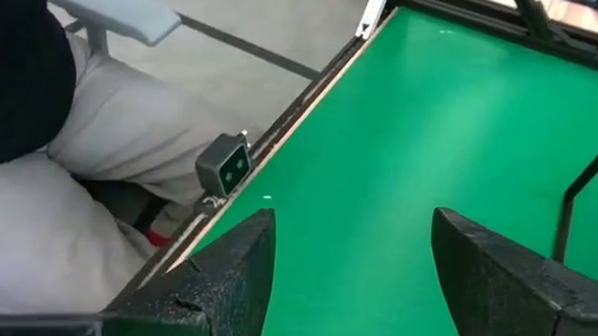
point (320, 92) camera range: 52cm
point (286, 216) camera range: 40cm
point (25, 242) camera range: 60cm
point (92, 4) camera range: 78cm
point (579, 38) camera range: 57cm
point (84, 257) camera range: 61cm
